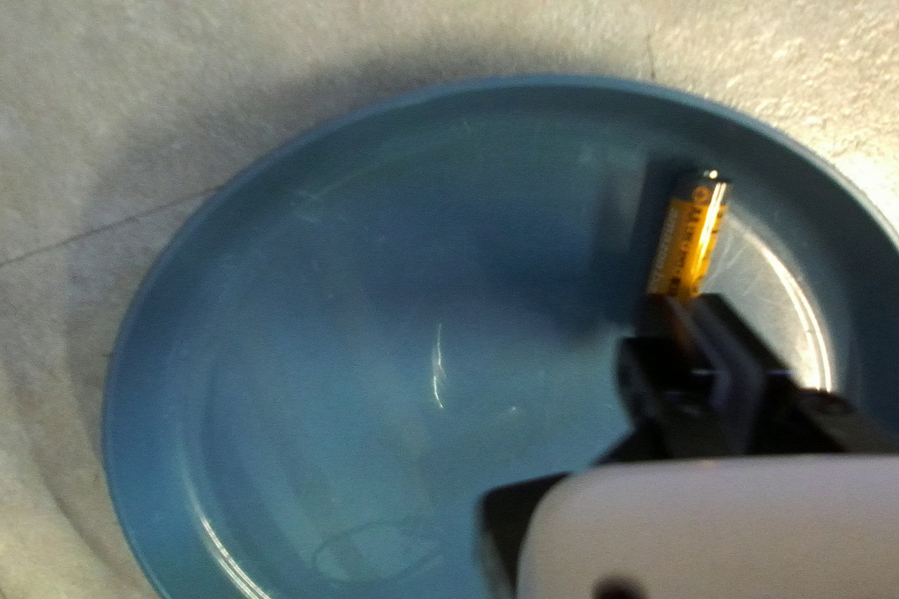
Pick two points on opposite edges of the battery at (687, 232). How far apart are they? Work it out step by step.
True span ≈ 1.4 cm
Edge pixels: (663, 226), (716, 241)
Span in pixels = √((716 - 663)² + (241 - 226)²) = 55 px
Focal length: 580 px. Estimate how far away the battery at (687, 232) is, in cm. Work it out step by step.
Depth = focal length × true span / span in pixels = 580 × 1.4 / 55 = 14.8 cm
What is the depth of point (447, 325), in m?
0.18
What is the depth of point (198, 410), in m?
0.19
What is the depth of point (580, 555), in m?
0.07
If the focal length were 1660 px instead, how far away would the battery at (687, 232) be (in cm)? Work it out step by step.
Depth = focal length × true span / span in pixels = 1660 × 1.4 / 55 = 42.3 cm
